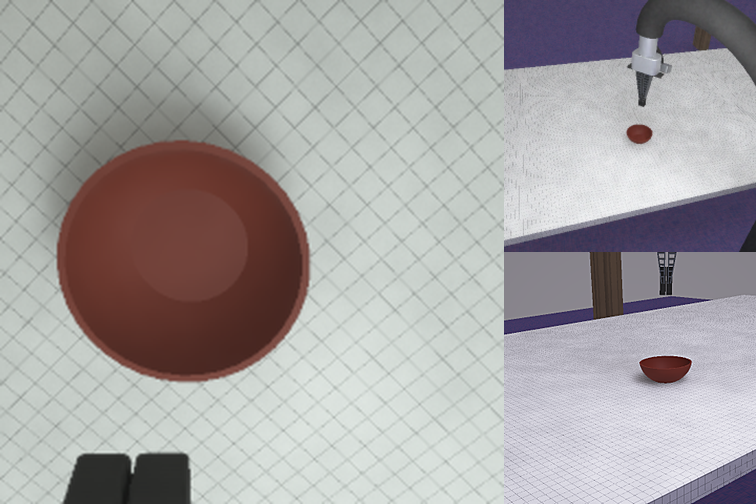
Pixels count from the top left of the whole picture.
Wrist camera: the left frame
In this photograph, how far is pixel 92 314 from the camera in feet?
0.76

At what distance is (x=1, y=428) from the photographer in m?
0.28

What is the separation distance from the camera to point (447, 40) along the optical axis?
231mm

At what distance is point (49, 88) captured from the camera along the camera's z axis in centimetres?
23.3

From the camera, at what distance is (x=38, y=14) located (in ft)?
0.74

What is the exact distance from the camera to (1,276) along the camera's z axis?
0.26 metres

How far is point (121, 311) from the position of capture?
0.799ft

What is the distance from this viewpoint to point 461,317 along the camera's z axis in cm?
26.3

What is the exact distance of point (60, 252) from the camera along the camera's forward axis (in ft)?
0.72
